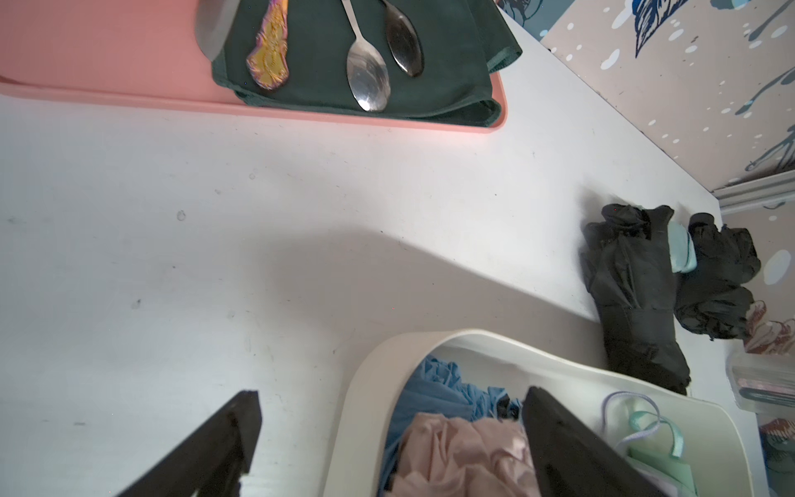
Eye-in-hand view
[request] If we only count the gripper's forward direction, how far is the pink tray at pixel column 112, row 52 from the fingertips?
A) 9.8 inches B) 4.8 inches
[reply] B)
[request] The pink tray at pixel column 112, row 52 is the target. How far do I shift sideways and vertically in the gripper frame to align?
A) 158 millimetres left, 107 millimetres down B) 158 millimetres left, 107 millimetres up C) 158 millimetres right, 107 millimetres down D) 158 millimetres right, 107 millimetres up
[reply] B)
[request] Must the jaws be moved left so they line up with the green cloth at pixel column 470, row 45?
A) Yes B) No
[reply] B)
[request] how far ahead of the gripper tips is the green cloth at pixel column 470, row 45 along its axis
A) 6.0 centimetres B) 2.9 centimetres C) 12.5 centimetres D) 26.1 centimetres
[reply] D)
